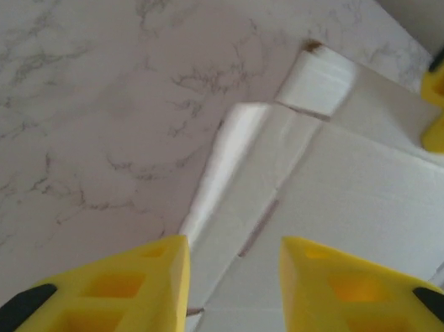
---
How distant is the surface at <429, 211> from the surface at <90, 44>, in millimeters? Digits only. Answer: 292
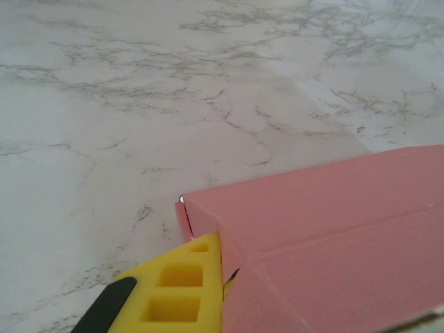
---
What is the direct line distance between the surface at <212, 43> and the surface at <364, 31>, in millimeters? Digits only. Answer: 246
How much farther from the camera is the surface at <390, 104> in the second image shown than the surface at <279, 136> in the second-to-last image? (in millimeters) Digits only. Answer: 174
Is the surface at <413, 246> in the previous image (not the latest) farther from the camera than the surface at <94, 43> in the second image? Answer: No
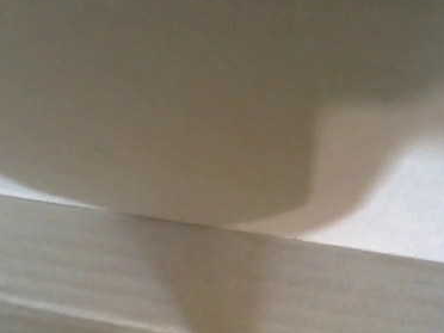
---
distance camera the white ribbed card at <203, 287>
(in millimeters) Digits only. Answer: 97
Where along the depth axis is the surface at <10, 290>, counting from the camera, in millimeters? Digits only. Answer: 103
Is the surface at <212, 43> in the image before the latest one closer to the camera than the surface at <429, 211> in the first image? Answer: No
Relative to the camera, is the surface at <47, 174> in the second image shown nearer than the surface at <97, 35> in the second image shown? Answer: Yes
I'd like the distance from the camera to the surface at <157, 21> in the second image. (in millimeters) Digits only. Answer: 364
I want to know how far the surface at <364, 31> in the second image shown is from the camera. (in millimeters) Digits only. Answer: 412
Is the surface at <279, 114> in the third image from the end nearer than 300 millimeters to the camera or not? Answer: Yes
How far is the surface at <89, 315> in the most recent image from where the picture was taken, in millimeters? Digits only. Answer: 100
